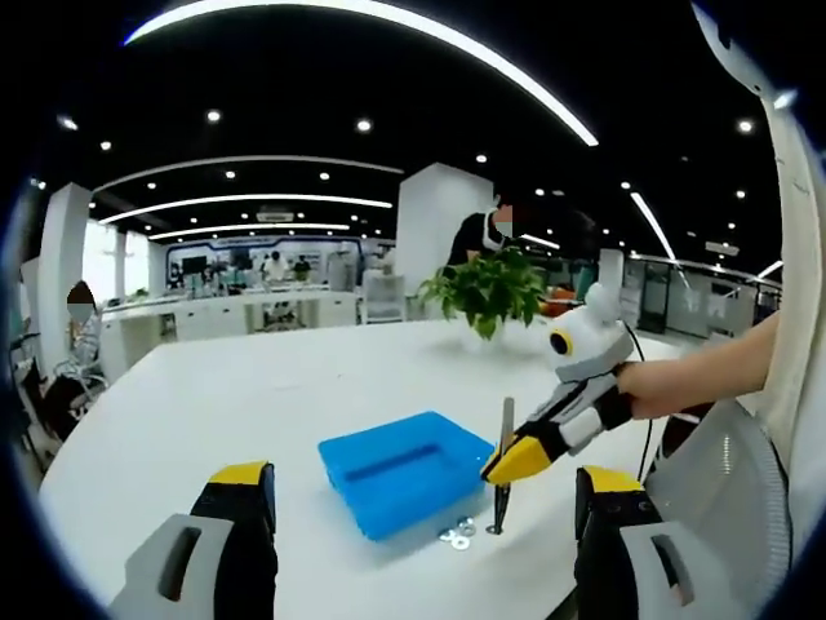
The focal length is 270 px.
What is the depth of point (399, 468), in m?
0.31
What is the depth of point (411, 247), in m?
3.56
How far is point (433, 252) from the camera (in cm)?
318.1
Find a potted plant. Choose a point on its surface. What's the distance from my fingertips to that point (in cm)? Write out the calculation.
Where the fingertips would meet: pixel (436, 464), depth ≈ 11.6 cm
Potted plant: pixel (494, 289), depth ≈ 72.8 cm
Forward = object depth − fingertip depth = 72.8 − 11.6 = 61.2 cm
Right of the fingertips ≈ 17.9 cm
Down from the fingertips ≈ -18.7 cm
Distance = √(forward² + right² + down²) = √(61.2² + 17.9² + (-18.7)²) = 66.4 cm
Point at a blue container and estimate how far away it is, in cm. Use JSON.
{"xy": [396, 472], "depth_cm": 30.6}
